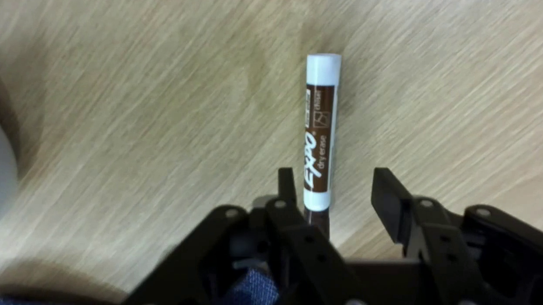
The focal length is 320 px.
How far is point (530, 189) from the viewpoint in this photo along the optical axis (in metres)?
0.214

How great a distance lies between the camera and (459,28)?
0.575 feet

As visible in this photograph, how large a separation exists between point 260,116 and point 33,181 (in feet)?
0.515

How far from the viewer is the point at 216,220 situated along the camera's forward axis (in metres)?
0.113

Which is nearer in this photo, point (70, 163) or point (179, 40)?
point (179, 40)

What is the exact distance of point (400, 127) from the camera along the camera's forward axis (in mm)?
198

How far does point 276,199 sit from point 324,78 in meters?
0.079

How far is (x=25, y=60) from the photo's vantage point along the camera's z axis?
185 millimetres

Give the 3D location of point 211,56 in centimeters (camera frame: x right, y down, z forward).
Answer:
(-3.4, -5.4, 18.2)

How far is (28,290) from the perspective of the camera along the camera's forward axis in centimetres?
24.9

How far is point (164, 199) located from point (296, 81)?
11.9 cm

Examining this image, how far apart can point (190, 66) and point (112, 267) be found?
164 millimetres

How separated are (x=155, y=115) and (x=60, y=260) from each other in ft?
0.461

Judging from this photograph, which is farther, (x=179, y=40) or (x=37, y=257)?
(x=37, y=257)

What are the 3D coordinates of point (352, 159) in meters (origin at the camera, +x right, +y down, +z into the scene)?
(0.052, 0.004, 0.206)

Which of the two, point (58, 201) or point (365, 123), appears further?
point (58, 201)

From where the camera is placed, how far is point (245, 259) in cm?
11.8

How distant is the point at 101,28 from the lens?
0.177 metres

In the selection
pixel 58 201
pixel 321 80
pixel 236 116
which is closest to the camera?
pixel 321 80

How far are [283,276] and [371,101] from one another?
124 mm

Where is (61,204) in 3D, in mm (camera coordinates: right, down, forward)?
(-144, 36, 221)

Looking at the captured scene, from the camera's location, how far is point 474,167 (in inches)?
8.18

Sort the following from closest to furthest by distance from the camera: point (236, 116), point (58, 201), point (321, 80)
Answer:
point (321, 80)
point (236, 116)
point (58, 201)
